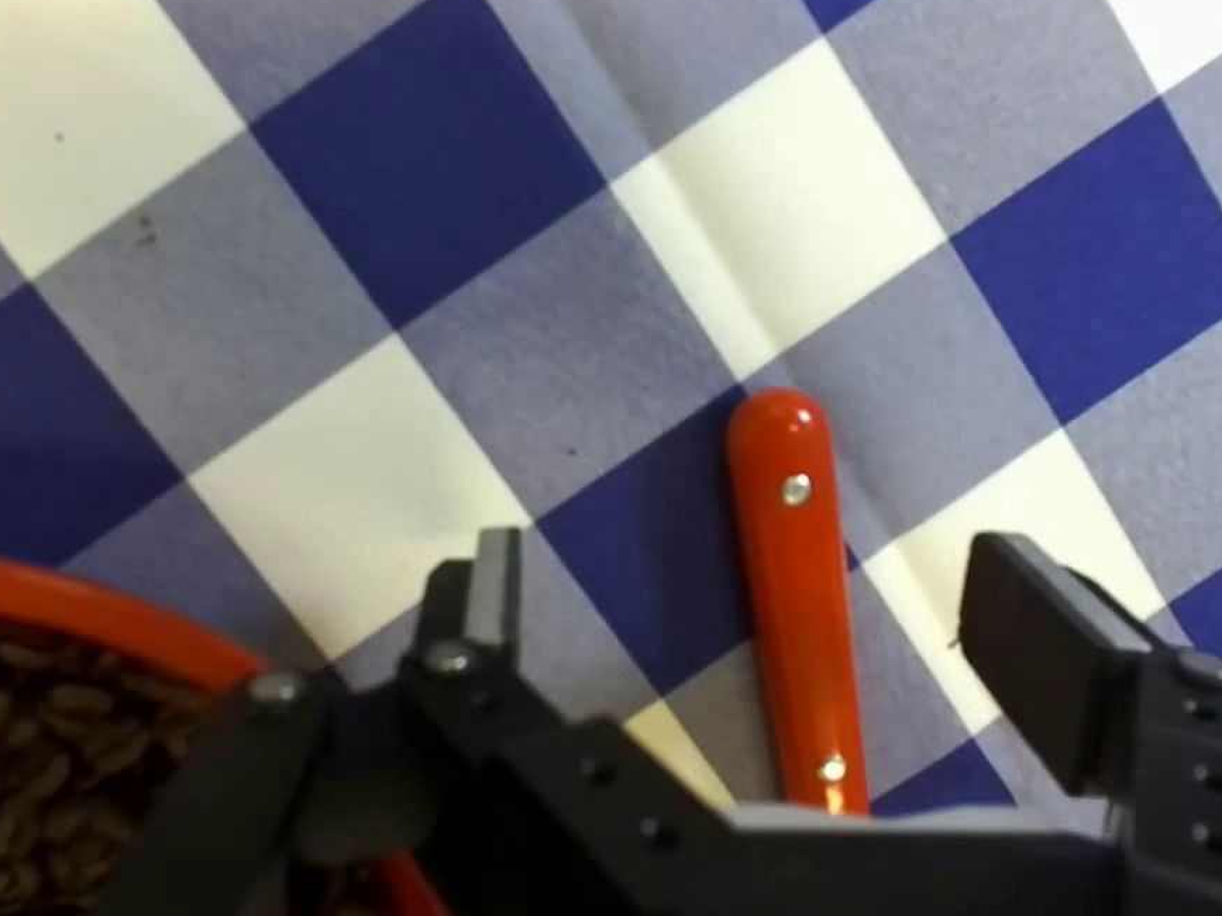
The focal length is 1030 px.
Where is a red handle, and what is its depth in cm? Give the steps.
Location: (778, 446)
Edges: (753, 609), (846, 597)
Span in the image = sqrt((846 - 753)^2 + (609 - 597)^2) = 94 px
Real span ≈ 1.6 cm
Depth = focal length * real span / span in the image = 1030 * 1.6 / 94 = 17.5 cm
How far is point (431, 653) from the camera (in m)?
0.124
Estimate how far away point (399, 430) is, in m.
0.176
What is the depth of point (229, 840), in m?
0.094
